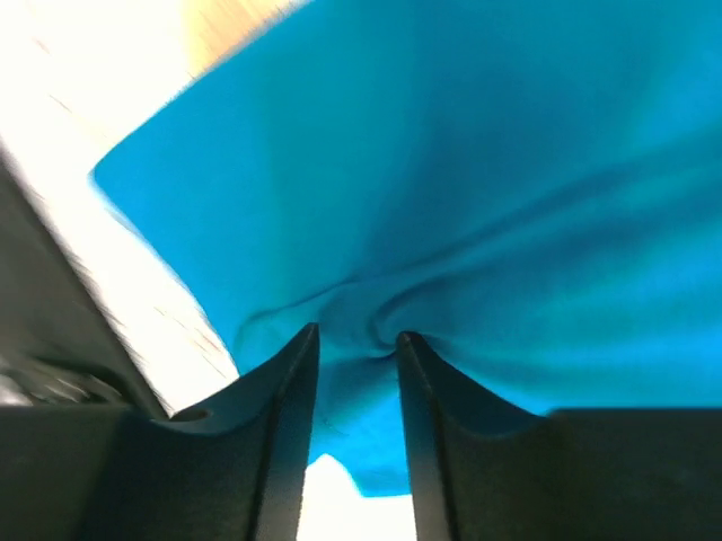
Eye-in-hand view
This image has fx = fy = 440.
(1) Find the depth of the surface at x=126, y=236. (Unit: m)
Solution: 0.17 meters.
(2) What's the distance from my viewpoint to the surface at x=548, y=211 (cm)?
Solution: 11 centimeters.
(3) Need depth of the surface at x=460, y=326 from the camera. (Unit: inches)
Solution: 5 inches.
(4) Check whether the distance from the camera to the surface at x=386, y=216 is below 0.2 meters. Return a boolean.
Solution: True
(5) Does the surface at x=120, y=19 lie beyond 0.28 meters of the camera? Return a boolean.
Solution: False
